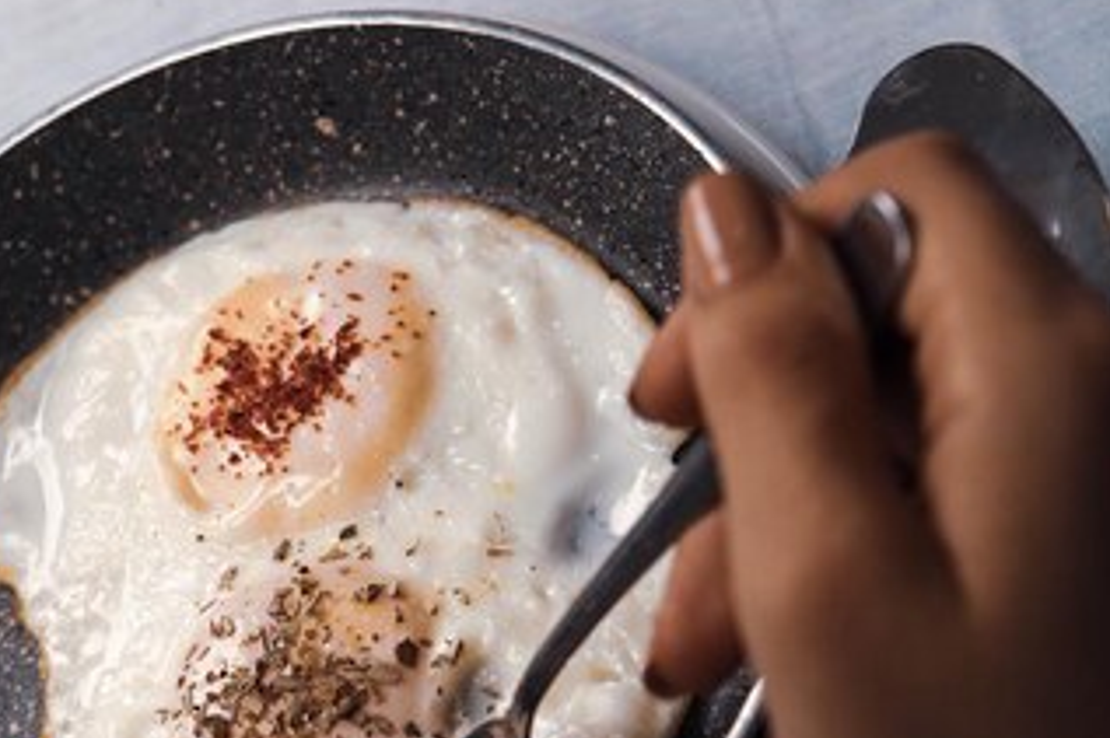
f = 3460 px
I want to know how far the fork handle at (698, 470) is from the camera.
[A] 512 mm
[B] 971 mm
A

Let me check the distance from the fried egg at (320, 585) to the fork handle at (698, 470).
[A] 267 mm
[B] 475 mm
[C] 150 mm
C

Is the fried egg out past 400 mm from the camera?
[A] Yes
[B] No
A

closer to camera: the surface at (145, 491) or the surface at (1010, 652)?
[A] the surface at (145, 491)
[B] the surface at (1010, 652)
B

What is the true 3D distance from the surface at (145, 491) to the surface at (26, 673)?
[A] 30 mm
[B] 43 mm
B

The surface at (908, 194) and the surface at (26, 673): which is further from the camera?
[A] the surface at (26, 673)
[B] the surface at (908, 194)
A

